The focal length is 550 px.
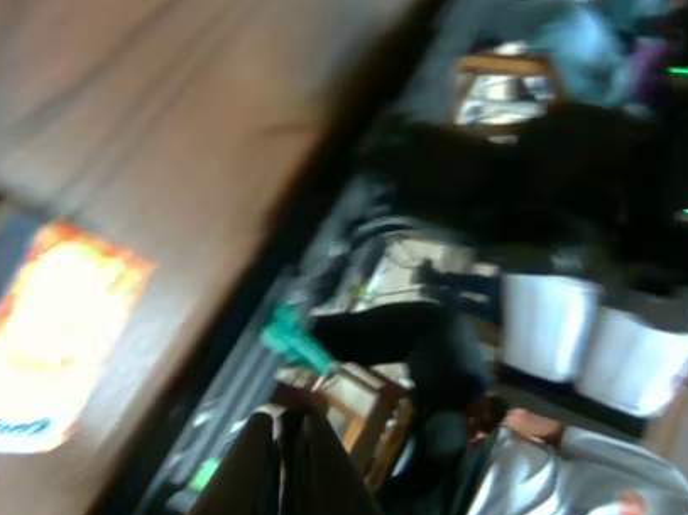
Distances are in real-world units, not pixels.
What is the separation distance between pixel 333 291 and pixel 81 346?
18.8 centimetres

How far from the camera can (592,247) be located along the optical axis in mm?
274

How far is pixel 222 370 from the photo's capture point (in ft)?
0.92

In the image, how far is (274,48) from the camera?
0.27 m

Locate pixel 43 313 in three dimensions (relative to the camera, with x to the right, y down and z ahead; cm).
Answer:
(-9.5, 1.8, 16.3)

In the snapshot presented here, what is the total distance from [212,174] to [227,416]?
13.5 centimetres

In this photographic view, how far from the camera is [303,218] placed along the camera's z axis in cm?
32.1

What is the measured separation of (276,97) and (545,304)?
0.715ft

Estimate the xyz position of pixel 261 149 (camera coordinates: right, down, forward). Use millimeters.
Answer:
(-44, -56, 283)

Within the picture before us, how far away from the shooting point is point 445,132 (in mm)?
330

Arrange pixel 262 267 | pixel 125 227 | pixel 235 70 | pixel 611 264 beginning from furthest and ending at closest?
pixel 262 267
pixel 611 264
pixel 235 70
pixel 125 227

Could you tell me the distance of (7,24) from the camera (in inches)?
5.97

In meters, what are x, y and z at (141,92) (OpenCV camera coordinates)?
(-0.079, -0.064, 0.204)

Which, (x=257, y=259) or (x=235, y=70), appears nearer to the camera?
(x=235, y=70)

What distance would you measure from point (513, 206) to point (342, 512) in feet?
0.81

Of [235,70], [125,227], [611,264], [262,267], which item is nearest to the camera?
[125,227]

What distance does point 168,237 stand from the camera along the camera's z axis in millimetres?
241

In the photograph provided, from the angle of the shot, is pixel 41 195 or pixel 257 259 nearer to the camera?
pixel 41 195

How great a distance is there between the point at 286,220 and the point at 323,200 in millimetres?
25

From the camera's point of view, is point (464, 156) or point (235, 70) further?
point (464, 156)

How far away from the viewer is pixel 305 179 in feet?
1.08

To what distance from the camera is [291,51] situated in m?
0.28

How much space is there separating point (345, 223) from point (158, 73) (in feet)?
0.52
